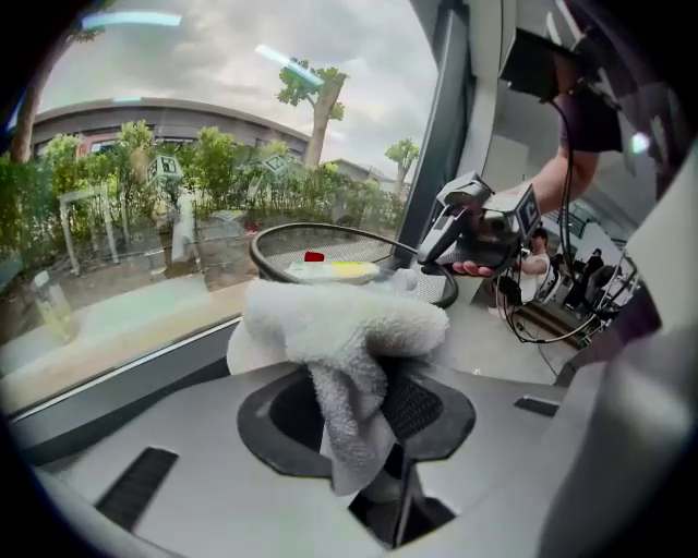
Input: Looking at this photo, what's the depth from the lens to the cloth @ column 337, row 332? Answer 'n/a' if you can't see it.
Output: about 0.079 m
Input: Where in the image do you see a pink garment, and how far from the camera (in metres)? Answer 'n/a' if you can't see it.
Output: n/a
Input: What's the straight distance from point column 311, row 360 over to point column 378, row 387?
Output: about 0.044 m
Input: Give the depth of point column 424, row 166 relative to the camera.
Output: about 0.715 m
